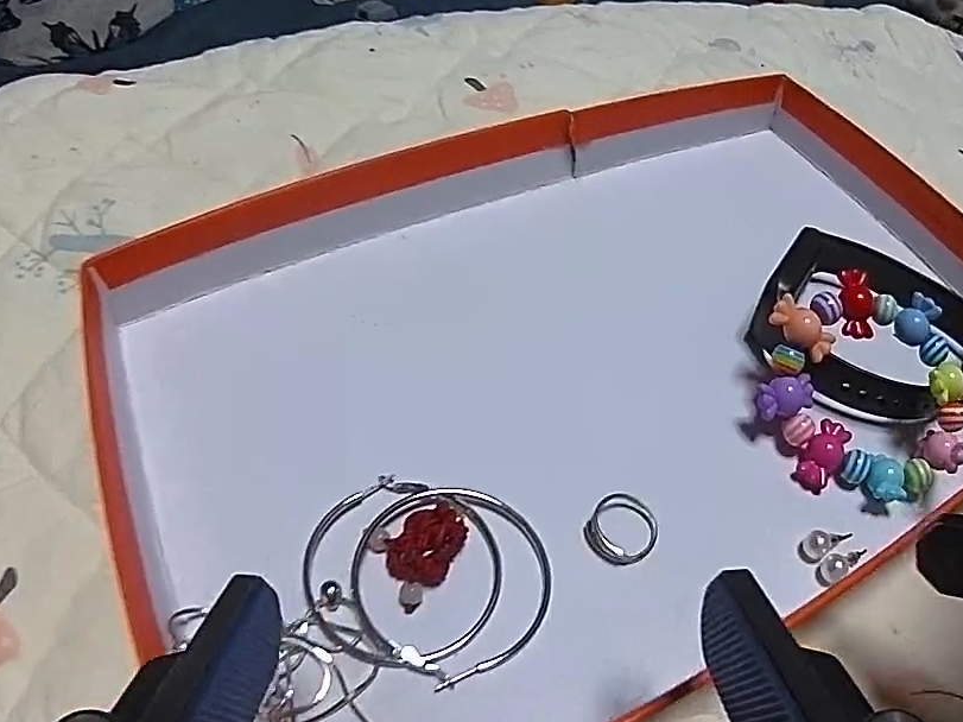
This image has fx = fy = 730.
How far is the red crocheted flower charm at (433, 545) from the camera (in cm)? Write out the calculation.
Actual span: about 2.2 cm
Opposite edges: (391, 575), (465, 524)
Span in pixels = sqrt((465 - 391)^2 + (575 - 524)^2) = 90 px
Distance = focal length * actual span / span in pixels = 730 * 2.2 / 90 = 17.8 cm
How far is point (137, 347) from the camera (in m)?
0.222
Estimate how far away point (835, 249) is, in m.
0.232
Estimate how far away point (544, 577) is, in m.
0.177
